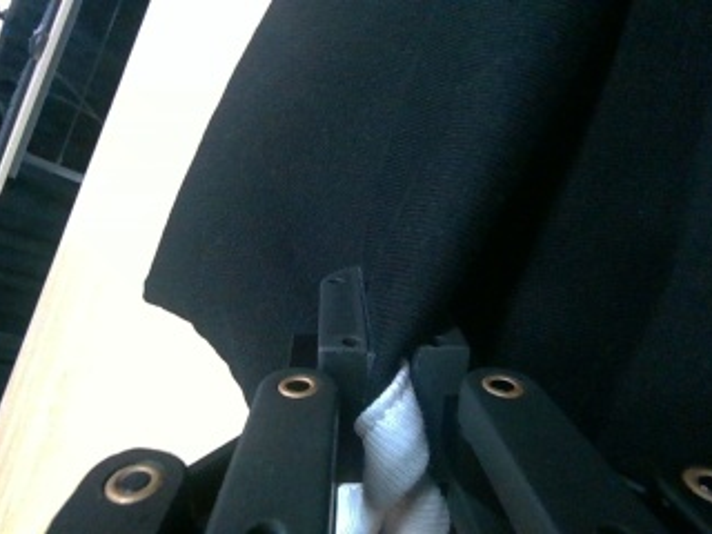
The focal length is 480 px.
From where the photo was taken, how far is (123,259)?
0.964 feet

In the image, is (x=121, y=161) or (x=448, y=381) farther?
(x=121, y=161)

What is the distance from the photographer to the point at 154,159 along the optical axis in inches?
12.07

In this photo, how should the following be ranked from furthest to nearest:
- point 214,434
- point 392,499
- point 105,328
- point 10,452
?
point 10,452 → point 105,328 → point 214,434 → point 392,499

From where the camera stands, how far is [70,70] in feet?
5.507

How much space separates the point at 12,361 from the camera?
1.278 meters

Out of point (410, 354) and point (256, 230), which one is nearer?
point (410, 354)

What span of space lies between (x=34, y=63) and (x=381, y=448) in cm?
170.2

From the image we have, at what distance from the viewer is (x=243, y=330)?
0.164 m

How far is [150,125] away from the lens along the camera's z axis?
341 millimetres

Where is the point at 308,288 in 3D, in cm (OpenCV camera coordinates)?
(-1.4, 0.6, 14.2)

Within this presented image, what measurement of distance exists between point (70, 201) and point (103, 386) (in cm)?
195.9

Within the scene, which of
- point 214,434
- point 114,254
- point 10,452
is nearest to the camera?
point 214,434

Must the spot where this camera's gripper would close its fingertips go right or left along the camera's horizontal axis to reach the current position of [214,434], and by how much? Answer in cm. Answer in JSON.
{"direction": "left", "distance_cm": 5.0}

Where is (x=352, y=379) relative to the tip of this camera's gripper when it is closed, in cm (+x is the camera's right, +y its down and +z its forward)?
(-0.3, 1.0, -3.8)

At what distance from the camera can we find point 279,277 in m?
0.160

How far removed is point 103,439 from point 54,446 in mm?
87

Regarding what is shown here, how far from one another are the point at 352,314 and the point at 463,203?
2.8cm

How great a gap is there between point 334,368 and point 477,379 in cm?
2.1

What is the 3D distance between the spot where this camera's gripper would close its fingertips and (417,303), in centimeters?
3.1

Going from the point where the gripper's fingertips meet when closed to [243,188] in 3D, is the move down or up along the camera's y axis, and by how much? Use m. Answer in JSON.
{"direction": "up", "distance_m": 0.039}

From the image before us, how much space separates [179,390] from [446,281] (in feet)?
0.466

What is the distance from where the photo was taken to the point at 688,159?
0.282 feet

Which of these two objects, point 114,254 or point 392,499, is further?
point 114,254

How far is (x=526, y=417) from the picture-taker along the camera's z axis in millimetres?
63

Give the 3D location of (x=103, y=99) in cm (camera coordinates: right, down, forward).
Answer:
(-95.8, -63.8, 176.7)

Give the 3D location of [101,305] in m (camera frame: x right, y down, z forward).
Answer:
(-0.164, 0.025, 0.300)
